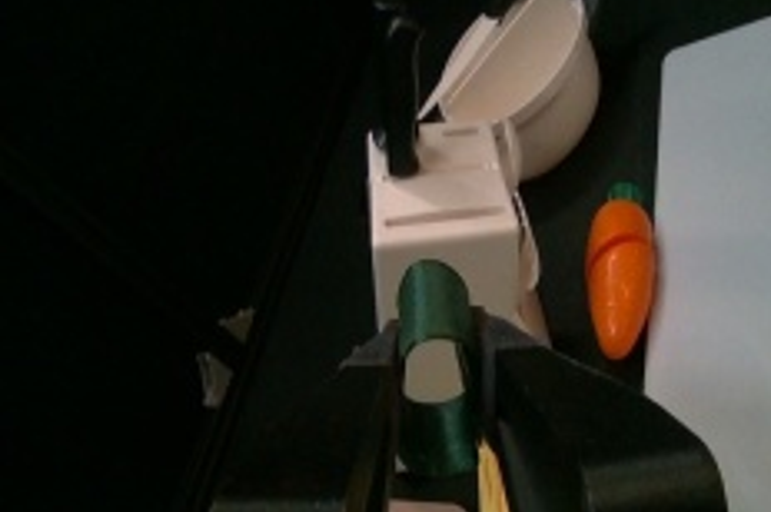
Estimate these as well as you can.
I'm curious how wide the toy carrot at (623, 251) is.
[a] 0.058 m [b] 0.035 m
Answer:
[b]
